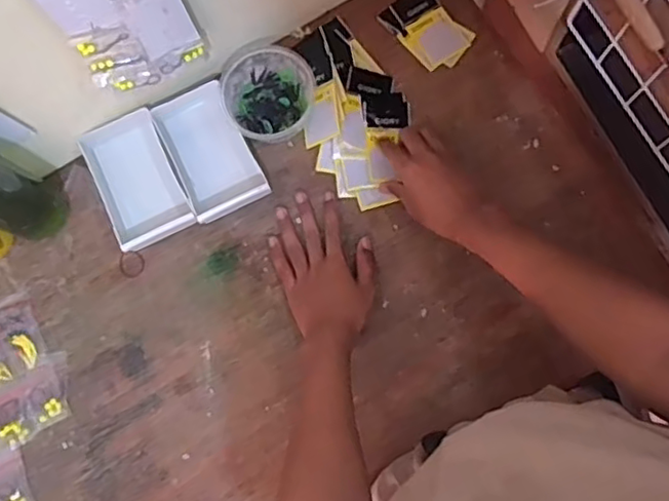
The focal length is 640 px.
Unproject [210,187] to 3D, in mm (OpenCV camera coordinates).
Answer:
(-138, -70, 711)

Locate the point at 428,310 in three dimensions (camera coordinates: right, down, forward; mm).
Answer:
(100, 64, 675)

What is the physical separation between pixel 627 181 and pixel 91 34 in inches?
24.92

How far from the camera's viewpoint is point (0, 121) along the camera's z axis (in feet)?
1.94

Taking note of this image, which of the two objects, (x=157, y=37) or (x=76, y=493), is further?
(x=76, y=493)

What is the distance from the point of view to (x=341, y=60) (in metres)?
0.70

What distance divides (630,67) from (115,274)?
0.59 meters

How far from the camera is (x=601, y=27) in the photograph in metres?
0.66

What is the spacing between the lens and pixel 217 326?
0.68 metres

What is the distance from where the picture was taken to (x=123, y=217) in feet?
2.30

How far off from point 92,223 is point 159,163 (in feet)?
0.32

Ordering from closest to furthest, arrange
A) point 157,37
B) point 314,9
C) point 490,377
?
point 157,37 < point 490,377 < point 314,9

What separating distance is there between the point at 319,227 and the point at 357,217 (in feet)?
0.14

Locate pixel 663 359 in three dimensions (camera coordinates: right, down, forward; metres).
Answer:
(0.214, 0.071, 0.408)

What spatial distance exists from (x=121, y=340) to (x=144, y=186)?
16.9 centimetres

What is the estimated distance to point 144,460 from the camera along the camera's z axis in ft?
2.17

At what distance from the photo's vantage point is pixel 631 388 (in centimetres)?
43.0

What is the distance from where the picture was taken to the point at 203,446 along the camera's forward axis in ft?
2.18

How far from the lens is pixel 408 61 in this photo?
0.72 m

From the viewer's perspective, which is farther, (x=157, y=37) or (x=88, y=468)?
(x=88, y=468)

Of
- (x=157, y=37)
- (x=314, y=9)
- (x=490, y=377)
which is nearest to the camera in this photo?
(x=157, y=37)

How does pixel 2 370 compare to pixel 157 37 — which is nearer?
pixel 157 37

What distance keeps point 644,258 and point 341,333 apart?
0.34 metres
